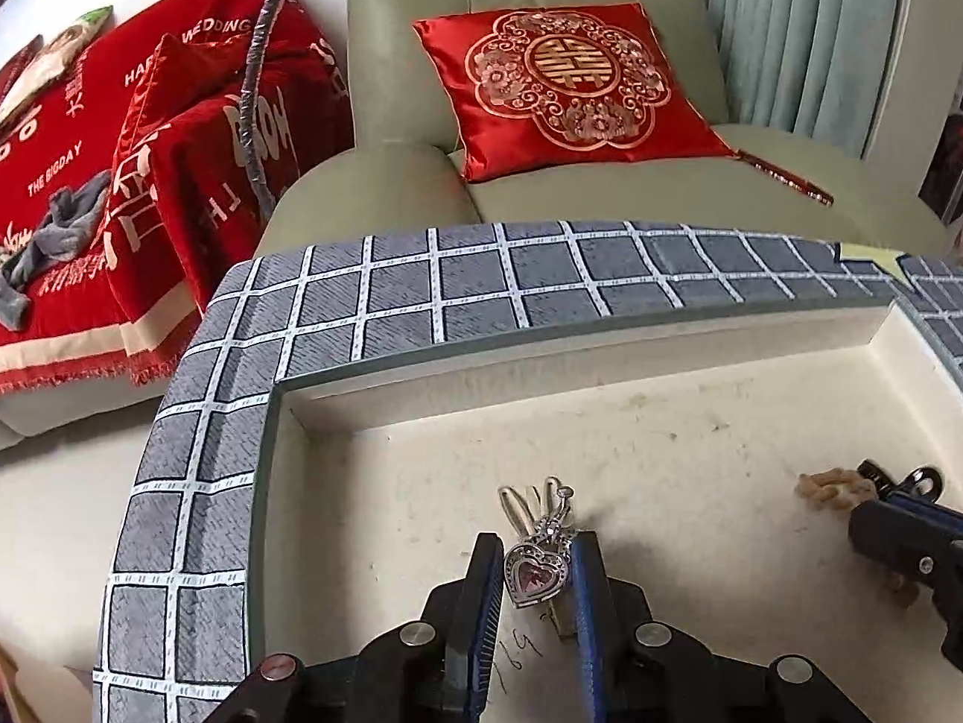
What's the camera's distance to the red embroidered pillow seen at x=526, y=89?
Approx. 51.3 cm.
